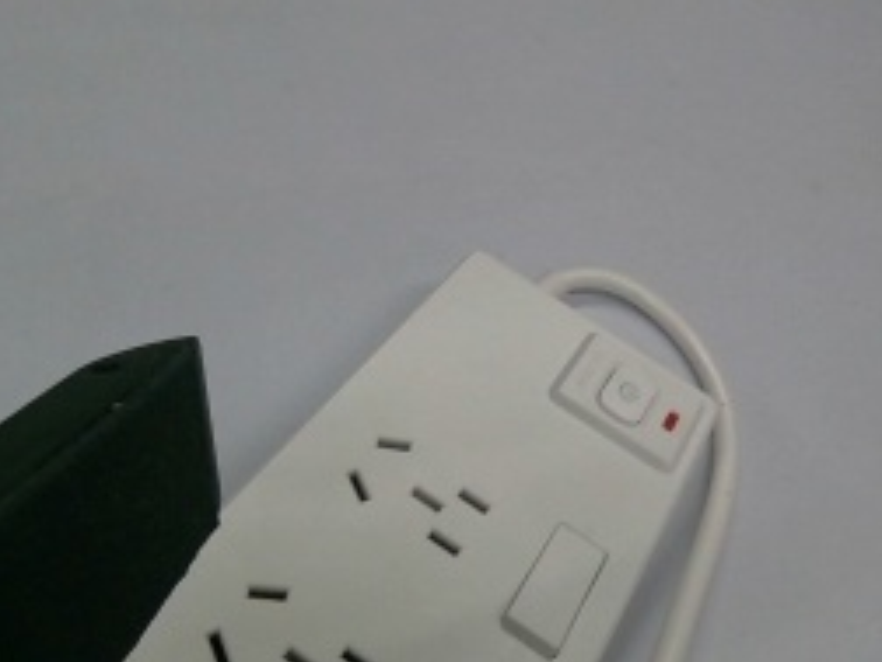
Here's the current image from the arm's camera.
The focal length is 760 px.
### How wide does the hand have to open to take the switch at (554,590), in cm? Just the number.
1.4

